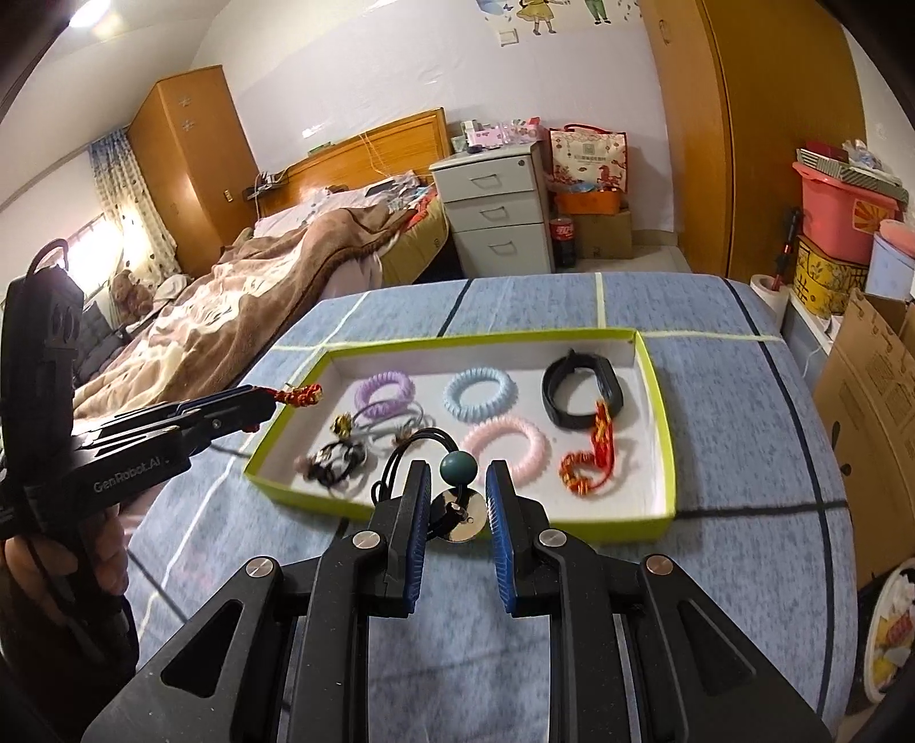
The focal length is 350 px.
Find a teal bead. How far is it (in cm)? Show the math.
Pixel: (458, 465)
Opposite edges: (440, 470), (477, 466)
Size in pixels = sqrt((477 - 440)**2 + (470 - 466)**2) = 37 px
Real size ~ 1.3 cm
Distance = focal length * real size / size in pixels = 350 * 1.3 / 37 = 12.3 cm
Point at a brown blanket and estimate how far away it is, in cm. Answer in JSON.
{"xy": [205, 339], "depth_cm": 70.0}
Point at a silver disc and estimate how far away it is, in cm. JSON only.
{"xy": [472, 527], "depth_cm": 11.2}
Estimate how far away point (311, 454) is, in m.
0.27
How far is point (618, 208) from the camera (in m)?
1.29
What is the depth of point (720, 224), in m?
0.72
